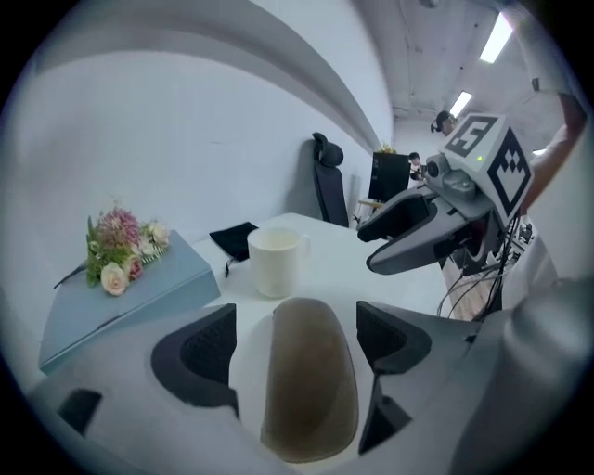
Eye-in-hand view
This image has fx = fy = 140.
Hey, which is nearer the camera, point (302,221) or point (339,250)?
point (339,250)

What's the distance to point (315,229) from the camera position? A rough figure will do. Write numbers in words.
four hundred ninety-seven millimetres

Need depth of point (207,197) from the camera. A rough figure will do. Write numbers in words.
three hundred ninety-seven millimetres

Can you tell me whether point (193,172) or point (253,142) is closer to the camera?
point (193,172)

What's the range from the camera to point (422,269)? A rough figure will do. Write numbers in words.
two hundred eighty-seven millimetres

